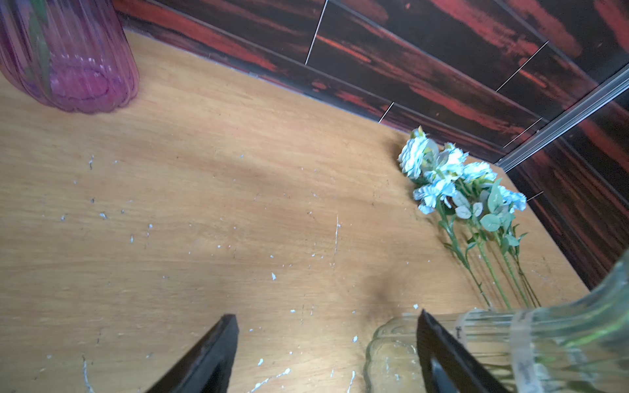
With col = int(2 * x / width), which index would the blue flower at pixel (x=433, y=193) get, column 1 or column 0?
column 1
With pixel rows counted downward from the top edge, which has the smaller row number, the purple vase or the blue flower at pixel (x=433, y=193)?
the purple vase
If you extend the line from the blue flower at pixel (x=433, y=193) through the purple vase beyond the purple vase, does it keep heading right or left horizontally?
left
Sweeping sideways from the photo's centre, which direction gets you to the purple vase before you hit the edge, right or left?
left
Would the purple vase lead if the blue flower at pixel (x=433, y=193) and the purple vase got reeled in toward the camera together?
yes
